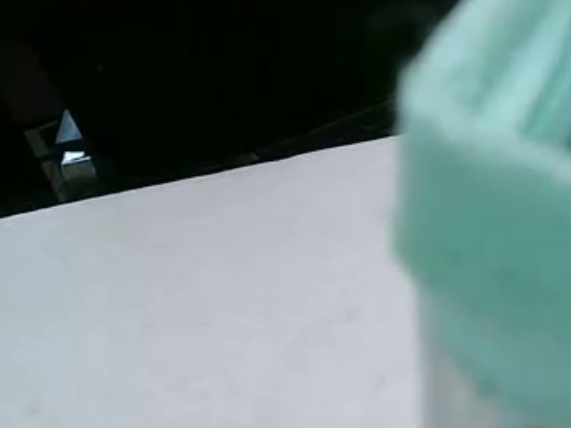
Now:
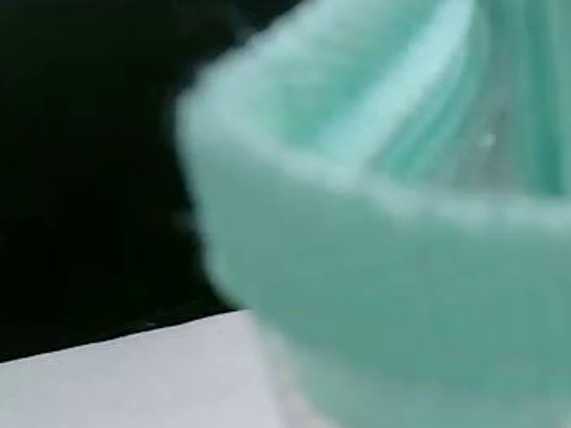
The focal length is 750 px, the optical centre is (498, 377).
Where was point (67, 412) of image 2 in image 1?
[175, 246]
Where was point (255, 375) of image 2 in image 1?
[354, 215]
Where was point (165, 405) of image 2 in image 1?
[268, 242]
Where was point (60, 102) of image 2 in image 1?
out of view
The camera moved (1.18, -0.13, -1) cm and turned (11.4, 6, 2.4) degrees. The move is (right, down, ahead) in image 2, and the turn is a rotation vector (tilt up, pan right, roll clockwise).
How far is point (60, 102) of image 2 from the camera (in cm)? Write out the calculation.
Same point in image 1: out of view, so can't triangulate
Depth ≈ 54.7 cm
